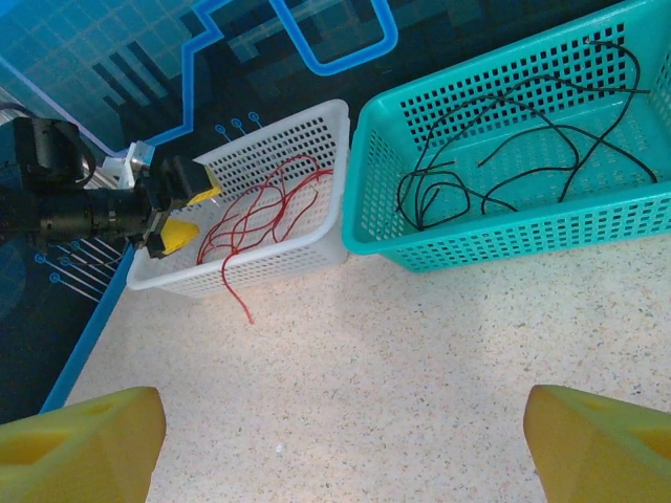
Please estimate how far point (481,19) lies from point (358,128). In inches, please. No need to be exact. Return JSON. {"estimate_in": 7}
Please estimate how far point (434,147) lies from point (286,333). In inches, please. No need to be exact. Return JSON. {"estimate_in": 13}
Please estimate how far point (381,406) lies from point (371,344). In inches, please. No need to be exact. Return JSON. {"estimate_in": 3}
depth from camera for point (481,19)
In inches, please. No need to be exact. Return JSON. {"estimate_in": 19}
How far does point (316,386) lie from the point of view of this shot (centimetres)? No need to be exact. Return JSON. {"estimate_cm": 47}
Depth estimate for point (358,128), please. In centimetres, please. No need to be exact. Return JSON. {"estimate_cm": 52}
